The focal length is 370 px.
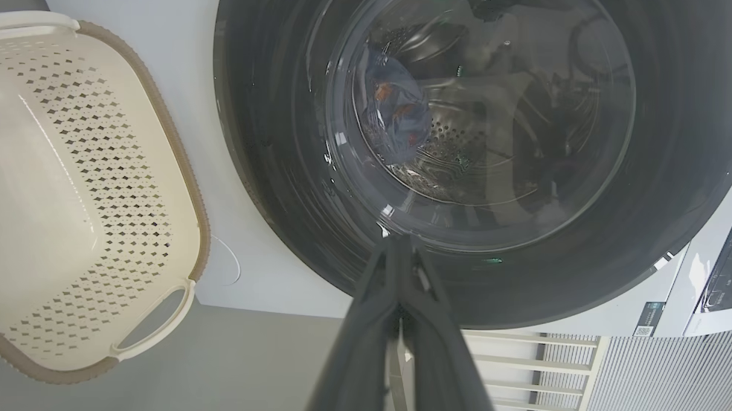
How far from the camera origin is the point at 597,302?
342 millimetres

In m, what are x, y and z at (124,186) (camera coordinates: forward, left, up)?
(0.439, 0.274, 0.023)

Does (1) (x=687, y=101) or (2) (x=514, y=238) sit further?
(2) (x=514, y=238)

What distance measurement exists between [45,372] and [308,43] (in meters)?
0.336

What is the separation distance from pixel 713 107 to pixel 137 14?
0.505 meters

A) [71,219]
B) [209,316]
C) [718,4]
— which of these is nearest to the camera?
[718,4]

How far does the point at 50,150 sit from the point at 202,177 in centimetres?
15.6

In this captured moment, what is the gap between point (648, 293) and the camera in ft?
1.221

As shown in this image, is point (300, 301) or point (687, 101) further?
point (300, 301)

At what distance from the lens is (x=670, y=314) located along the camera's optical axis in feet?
1.251

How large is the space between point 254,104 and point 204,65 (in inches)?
3.39

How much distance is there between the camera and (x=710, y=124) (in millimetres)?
229

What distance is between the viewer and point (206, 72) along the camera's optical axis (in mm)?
369

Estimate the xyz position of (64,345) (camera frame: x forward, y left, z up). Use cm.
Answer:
(35.7, 27.4, -12.8)

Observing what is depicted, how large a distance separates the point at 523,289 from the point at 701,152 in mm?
205

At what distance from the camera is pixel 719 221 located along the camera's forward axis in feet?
0.999

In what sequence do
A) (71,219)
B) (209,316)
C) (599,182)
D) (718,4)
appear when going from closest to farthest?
(718,4)
(599,182)
(71,219)
(209,316)

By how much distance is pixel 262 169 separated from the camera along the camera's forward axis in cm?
35.6

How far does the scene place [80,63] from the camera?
342mm

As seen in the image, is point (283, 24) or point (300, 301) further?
point (300, 301)

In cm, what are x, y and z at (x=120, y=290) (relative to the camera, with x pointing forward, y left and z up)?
(42.6, 26.6, -9.3)

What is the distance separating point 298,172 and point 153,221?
212 mm

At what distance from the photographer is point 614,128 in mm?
292
